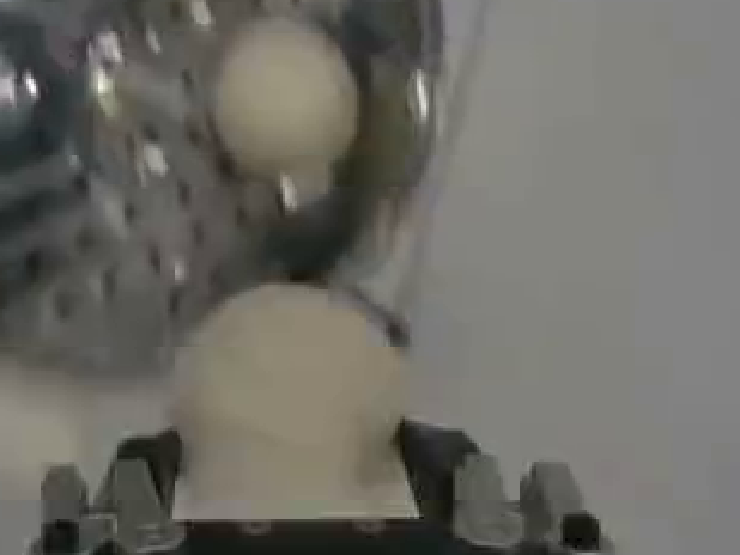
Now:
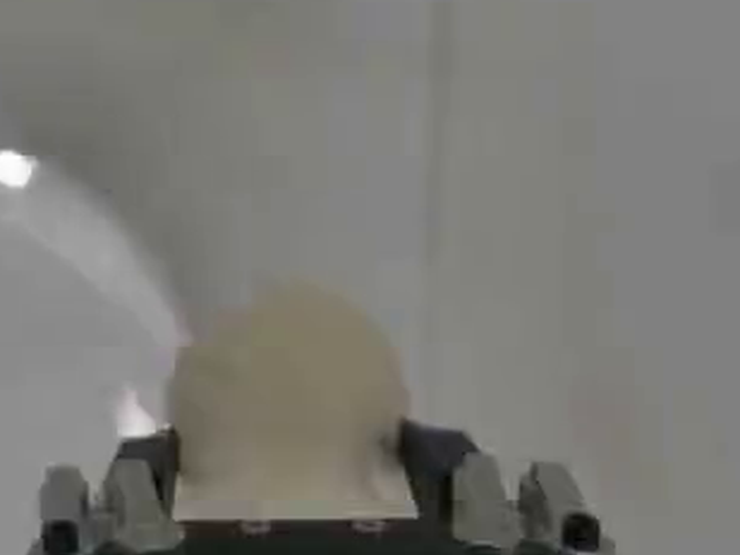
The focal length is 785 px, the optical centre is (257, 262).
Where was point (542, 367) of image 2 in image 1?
out of view
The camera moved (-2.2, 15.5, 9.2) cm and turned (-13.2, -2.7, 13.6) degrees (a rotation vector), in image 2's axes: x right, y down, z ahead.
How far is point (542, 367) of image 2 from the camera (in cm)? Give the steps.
In image 1: out of view, so can't triangulate
Depth ≈ 47.8 cm
